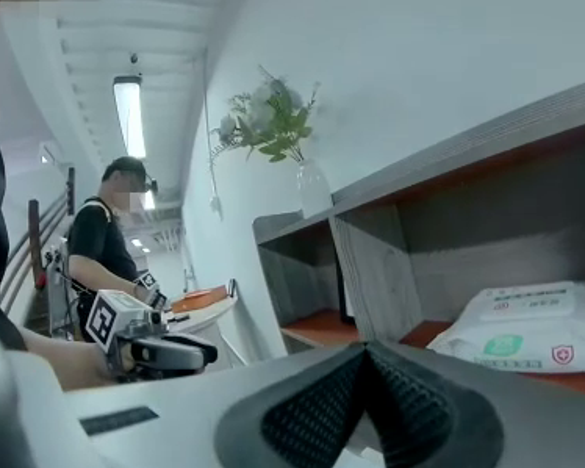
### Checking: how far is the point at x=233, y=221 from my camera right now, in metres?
1.279 m

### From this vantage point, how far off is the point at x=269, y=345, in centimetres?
117.8 cm

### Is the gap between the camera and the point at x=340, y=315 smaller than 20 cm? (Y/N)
N

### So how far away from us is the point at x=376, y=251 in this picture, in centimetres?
31.7 cm

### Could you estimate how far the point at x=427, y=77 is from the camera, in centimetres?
25.8 cm

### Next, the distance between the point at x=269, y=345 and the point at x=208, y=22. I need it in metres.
2.151 m

